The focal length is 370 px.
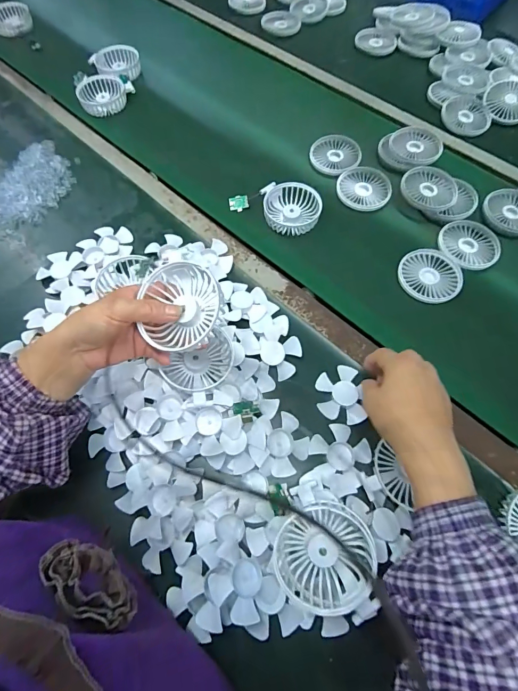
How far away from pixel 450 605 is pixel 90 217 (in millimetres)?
631

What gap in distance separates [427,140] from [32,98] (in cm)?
77.9

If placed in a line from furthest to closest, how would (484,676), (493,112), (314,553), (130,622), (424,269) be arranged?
1. (493,112)
2. (424,269)
3. (314,553)
4. (130,622)
5. (484,676)

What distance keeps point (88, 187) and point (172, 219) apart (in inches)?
6.53

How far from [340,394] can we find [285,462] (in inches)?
4.19

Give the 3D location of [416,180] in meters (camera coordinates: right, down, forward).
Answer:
(0.264, -0.278, 0.611)

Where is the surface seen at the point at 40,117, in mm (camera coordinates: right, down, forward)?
(-429, -447, 681)

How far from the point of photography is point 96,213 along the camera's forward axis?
1.904 feet

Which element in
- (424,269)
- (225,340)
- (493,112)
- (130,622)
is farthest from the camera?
(493,112)

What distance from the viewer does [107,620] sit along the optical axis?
25.0cm

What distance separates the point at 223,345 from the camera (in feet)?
1.503

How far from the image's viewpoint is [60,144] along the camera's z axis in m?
0.637

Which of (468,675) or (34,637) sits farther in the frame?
(468,675)

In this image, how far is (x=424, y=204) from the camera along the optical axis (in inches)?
23.03

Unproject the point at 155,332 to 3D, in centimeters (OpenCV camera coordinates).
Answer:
(-10.6, -1.4, 36.9)

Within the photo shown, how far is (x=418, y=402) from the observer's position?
334mm

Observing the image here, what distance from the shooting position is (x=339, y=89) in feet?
2.421

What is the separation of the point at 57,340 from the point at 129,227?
286mm

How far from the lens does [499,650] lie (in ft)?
0.747

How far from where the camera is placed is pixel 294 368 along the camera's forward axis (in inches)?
18.66

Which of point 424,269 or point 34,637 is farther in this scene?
point 424,269

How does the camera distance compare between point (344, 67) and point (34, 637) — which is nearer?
point (34, 637)

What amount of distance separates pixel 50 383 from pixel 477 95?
0.880m
